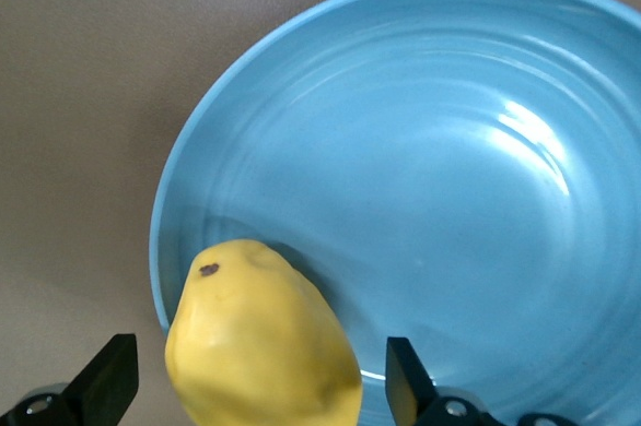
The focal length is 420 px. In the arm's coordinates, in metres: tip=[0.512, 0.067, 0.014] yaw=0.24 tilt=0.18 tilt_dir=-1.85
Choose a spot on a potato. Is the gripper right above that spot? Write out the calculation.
Potato: at (264, 361)
Where the gripper would land: (265, 346)
Offset right in the picture: about 0.005 m
Offset up in the picture: about 0.022 m, ignoring height (the point only appears below the landing spot because of the viewpoint)
Picture right, in the arm's axes = (cos(yaw), sin(yaw)) = (cos(0.24), sin(0.24)) = (0.971, 0.238)
Picture up, in the arm's axes = (-sin(yaw), cos(yaw)) = (-0.238, 0.971)
Move = offset right * picture right + offset up * picture up = 0.005 * (0.971, 0.238) + 0.022 * (-0.238, 0.971) = (0.000, 0.023) m
New position = tip + move = (0.512, 0.067) + (0.000, 0.023) = (0.512, 0.090) m
Distance to move = sqrt(0.000^2 + 0.023^2) = 0.023 m
Lined up (within 0.02 m)? 0.023 >= 0.02, so no
